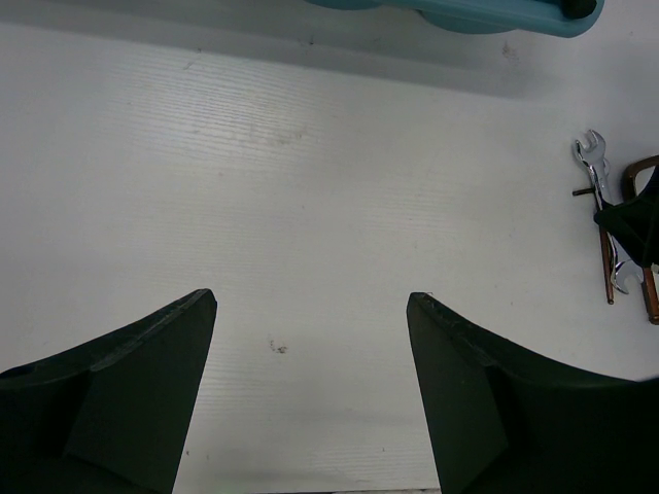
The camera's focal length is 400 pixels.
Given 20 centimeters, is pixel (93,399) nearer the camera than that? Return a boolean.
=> True
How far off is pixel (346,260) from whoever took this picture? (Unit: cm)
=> The camera is 36.9 centimeters from pixel (346,260).
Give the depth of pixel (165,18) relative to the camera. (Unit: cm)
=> Close to 32.9 centimeters.
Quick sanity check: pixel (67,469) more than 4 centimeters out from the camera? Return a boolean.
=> True
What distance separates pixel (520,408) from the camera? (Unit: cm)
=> It's about 6.4 centimeters away.
